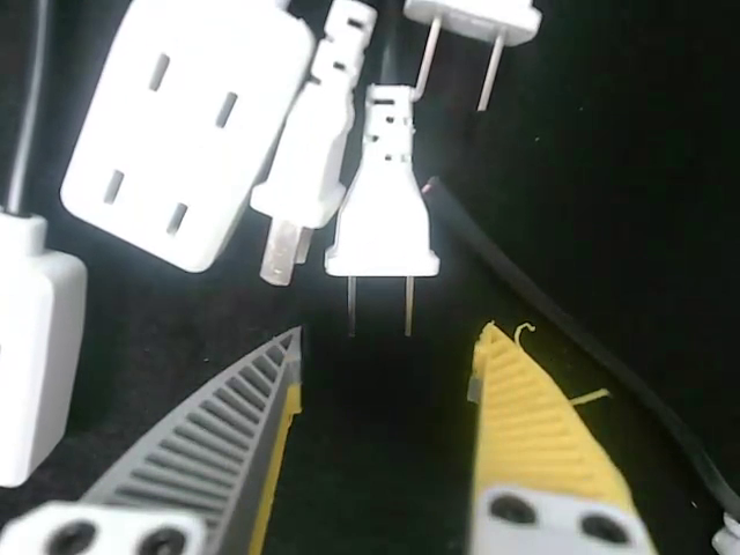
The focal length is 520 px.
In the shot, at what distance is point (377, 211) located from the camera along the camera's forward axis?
0.106 meters

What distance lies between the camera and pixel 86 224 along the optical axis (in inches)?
4.52

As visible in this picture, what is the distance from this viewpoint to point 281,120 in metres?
0.092

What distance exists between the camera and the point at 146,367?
127 millimetres

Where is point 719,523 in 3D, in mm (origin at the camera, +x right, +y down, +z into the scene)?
(106, 74, 153)

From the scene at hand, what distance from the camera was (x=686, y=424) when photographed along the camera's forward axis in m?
0.141

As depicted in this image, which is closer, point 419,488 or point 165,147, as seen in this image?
point 165,147

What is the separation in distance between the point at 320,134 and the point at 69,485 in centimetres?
11.2

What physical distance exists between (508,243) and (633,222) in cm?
2.9

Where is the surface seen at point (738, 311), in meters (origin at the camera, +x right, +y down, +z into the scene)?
(0.095, 0.010, 0.131)

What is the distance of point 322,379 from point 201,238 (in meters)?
0.051

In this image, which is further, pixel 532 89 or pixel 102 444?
pixel 102 444

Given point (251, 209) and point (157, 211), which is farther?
point (251, 209)

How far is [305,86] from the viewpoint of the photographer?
0.092 m

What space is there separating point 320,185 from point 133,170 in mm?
33

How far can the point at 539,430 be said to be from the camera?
0.311 feet

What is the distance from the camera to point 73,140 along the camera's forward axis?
10.9 centimetres
